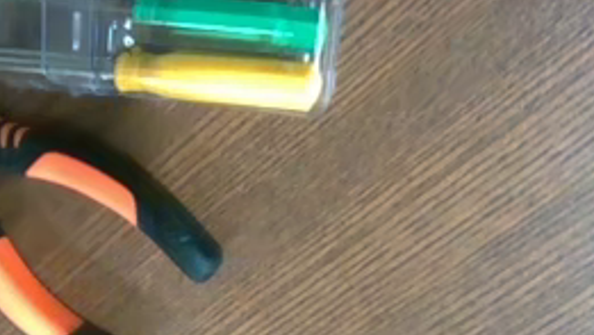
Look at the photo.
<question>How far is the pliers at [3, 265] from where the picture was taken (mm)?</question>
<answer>224</answer>
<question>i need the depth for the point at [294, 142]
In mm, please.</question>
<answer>218</answer>
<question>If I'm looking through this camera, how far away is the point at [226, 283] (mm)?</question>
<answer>230</answer>
